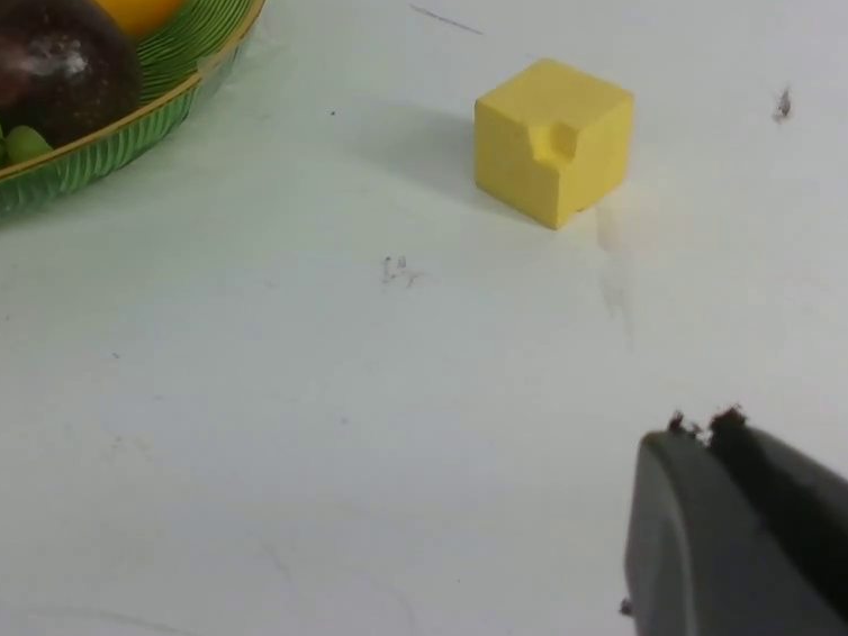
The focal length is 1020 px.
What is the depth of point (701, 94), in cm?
36.2
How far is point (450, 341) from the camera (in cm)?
29.3
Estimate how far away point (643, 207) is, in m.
0.324
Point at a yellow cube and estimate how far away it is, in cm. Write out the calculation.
Location: (553, 139)
Opposite edges: (475, 112), (625, 173)
Size in pixels = √((625 - 475)² + (173 - 112)²) = 162 px
True size ≈ 5.2 cm
Distance from the camera = focal length · true size / size in pixels = 1020 · 5.2 / 162 = 32.7 cm
